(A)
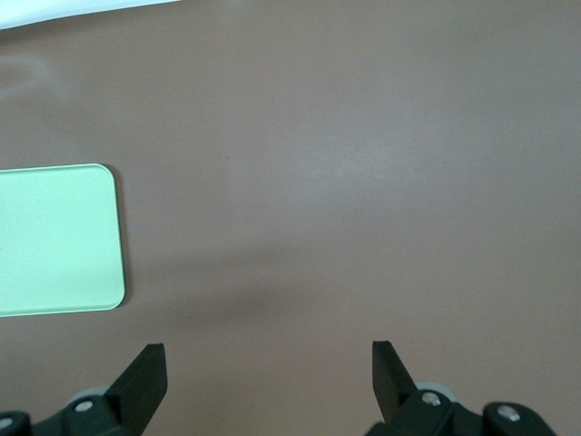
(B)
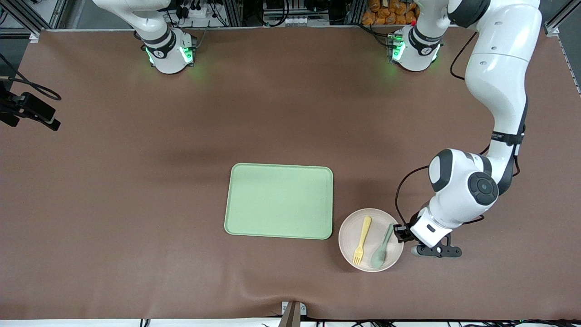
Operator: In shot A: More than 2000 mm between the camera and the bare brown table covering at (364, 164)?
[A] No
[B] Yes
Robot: A
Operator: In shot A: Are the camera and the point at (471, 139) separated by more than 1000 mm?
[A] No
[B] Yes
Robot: A
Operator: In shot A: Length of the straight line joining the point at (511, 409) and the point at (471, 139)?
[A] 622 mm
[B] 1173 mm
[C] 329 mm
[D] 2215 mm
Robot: A
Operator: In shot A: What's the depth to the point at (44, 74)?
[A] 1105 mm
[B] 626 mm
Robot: B
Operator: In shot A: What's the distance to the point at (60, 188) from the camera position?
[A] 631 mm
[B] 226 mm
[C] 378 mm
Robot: A
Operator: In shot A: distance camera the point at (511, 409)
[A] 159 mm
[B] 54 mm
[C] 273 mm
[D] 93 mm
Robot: D
